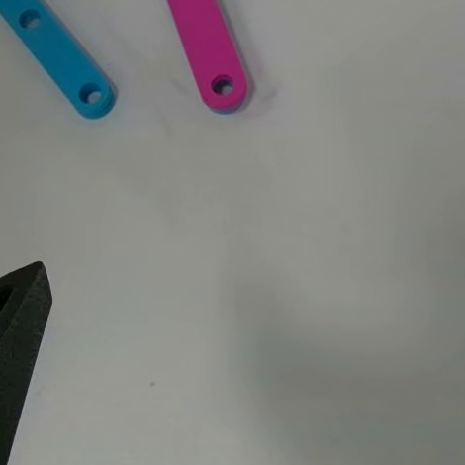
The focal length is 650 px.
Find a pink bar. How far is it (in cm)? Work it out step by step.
Pixel: (215, 60)
Edges: (178, 29), (222, 12)
Size in the image = √((222 - 178)² + (29 - 12)²) = 47 px
True size ≈ 2.0 cm
Distance from the camera = focal length · true size / size in the image = 650 · 2.0 / 47 = 27.7 cm
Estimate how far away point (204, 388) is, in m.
0.247
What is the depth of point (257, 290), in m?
0.253
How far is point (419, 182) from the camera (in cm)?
25.6
